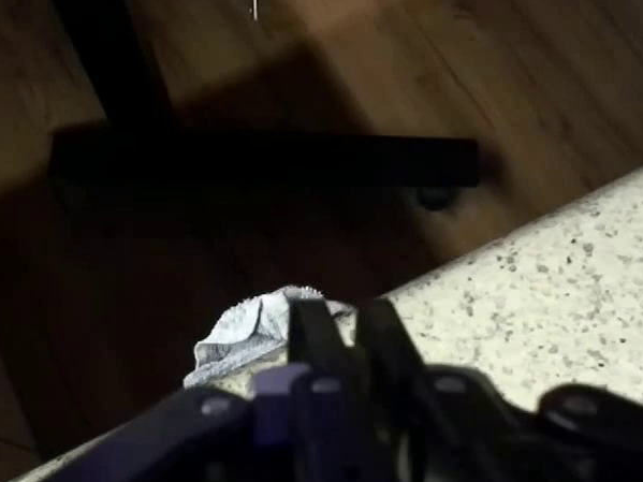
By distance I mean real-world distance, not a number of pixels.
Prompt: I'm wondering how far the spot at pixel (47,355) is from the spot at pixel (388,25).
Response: 78.2 centimeters

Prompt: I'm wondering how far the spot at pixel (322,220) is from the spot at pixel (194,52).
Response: 38.6 centimeters

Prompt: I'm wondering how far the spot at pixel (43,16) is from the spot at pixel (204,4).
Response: 29.7 centimeters

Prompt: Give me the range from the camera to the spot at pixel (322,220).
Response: 124.7 centimeters

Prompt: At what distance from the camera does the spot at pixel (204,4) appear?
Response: 139.8 centimeters

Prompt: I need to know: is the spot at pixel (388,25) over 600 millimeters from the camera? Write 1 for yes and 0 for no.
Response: 1

